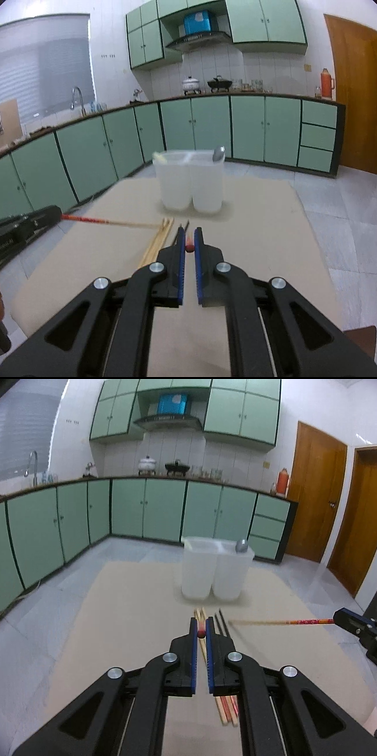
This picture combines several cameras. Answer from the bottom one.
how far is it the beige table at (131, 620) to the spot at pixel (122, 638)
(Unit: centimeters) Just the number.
5.0
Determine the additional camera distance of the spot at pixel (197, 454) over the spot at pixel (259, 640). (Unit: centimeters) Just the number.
167.0
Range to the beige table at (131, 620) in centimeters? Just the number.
32.4
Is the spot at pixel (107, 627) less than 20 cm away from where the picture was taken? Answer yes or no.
No
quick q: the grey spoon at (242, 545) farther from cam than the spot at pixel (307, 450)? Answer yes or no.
No
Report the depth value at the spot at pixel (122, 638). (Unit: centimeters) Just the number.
28.0
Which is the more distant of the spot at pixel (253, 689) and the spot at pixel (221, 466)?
spot at pixel (221, 466)
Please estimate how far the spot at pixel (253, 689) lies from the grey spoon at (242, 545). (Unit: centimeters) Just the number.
38.2
